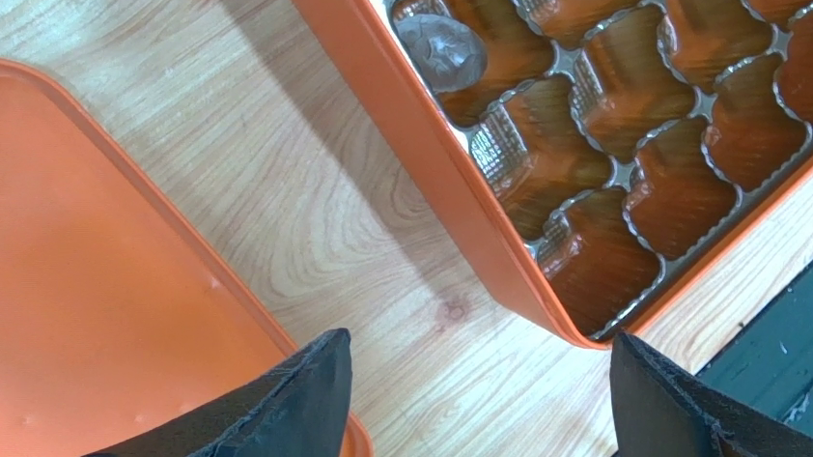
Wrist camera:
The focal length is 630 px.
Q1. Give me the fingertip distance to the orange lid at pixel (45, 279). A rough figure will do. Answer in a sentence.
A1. Distance from the claw tips to the orange lid at pixel (45, 279) is estimated at 14 cm.

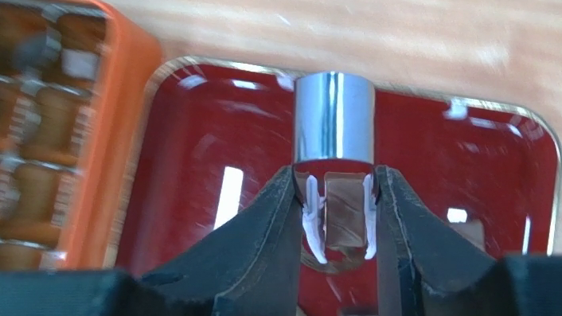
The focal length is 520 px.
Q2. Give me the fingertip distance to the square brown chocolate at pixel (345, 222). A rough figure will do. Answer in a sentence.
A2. Distance from the claw tips to the square brown chocolate at pixel (345, 222) is estimated at 2 cm.

